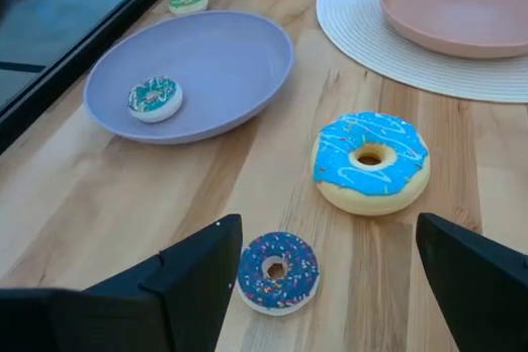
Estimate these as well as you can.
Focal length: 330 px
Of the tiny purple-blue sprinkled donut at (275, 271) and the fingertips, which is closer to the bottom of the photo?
the tiny purple-blue sprinkled donut at (275, 271)

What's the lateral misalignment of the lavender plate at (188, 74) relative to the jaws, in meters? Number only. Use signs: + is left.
0.122

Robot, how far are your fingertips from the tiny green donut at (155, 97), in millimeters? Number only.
236

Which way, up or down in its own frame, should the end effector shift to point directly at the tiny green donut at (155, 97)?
up

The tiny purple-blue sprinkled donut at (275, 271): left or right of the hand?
left

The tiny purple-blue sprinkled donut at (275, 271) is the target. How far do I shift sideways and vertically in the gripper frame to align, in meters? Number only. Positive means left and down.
0.026, 0.065

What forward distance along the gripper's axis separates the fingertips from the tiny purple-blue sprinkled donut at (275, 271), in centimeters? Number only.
6.5

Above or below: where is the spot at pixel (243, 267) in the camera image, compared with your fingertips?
below

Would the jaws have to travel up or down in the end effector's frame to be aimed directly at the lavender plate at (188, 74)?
up

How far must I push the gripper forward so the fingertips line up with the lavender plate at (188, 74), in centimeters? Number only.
23.7

